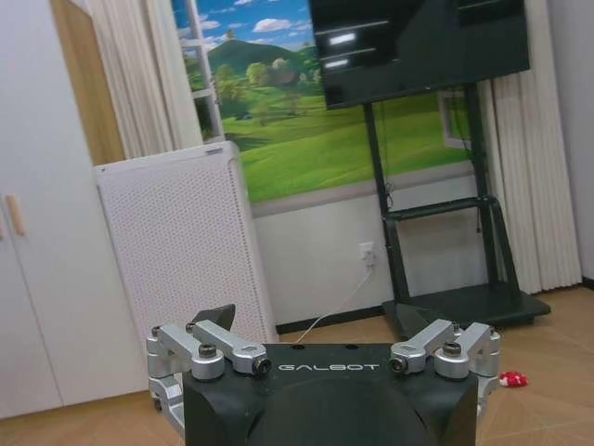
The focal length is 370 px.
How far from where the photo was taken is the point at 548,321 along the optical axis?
66.25 inches

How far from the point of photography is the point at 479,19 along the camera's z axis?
165.4 cm

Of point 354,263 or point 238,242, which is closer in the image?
point 238,242

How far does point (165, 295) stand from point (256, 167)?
825 mm

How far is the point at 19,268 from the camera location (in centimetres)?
151.6

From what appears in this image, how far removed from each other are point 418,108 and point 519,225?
2.670 feet

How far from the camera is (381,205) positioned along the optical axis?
1896 millimetres

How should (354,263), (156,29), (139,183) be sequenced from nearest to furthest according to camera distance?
(139,183) < (156,29) < (354,263)

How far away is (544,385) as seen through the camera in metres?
1.30

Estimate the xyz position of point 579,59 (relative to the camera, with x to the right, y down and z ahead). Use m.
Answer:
(1.315, -0.785, 1.705)

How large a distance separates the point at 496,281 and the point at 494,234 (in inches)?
9.97

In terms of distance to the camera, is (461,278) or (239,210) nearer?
(239,210)

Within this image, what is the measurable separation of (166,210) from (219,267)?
1.015ft

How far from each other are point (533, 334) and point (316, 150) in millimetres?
1345

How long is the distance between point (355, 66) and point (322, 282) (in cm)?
113.6

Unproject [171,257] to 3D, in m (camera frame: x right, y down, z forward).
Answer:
(-0.518, 0.126, 1.485)

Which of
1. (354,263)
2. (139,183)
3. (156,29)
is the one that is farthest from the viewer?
(354,263)

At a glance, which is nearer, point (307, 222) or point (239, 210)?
point (239, 210)

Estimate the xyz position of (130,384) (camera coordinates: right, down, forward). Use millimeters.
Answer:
(-748, 699, 1614)

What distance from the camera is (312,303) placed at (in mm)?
2097

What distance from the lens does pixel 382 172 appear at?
1993 mm

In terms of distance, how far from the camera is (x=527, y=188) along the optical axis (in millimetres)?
1887

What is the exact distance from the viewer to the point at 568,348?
1469 millimetres
